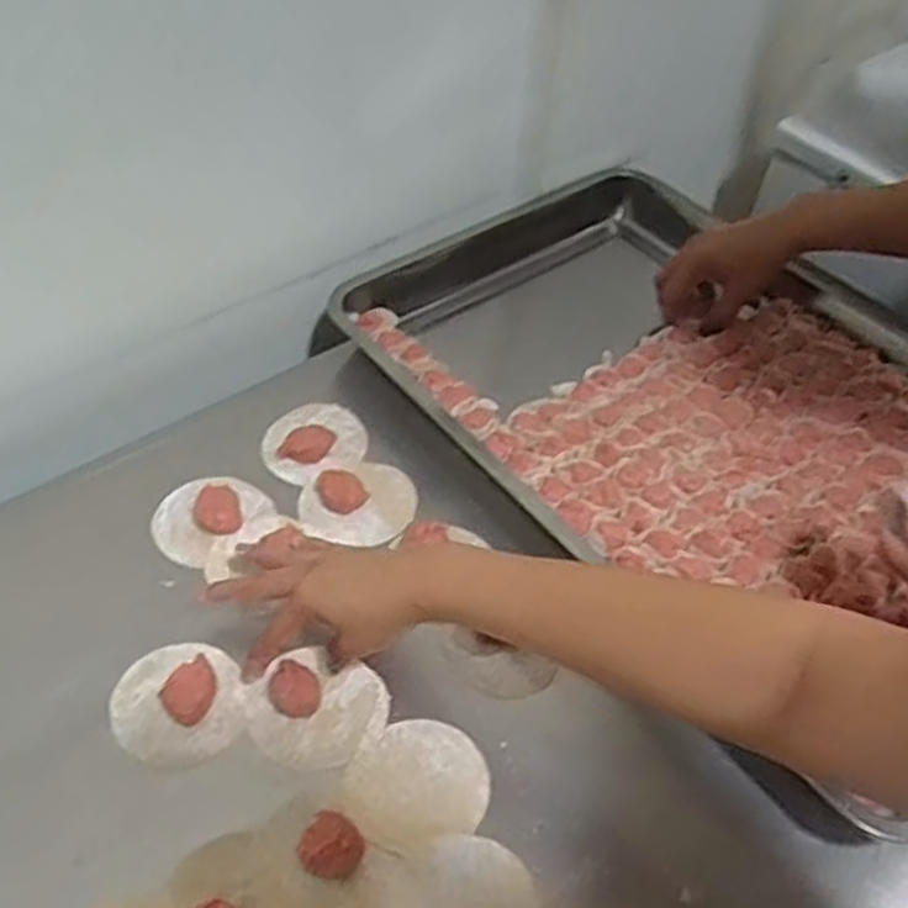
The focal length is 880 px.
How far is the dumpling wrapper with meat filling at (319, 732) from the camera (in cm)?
55.7
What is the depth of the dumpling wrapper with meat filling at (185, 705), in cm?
55.8
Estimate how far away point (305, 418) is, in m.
0.710
